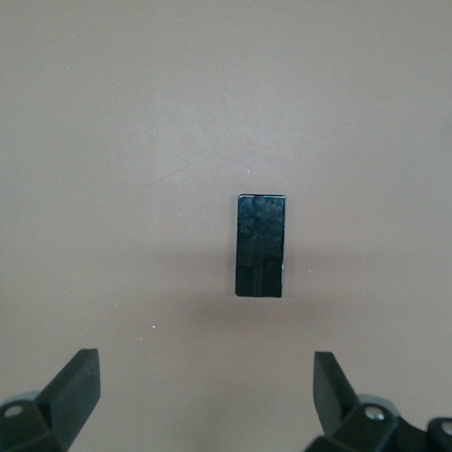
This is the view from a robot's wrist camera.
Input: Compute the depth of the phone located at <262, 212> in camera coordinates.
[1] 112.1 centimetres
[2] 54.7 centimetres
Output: 2
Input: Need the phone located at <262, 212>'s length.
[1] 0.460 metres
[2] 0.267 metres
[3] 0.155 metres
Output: 3
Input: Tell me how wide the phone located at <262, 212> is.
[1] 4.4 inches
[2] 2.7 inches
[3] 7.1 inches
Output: 2
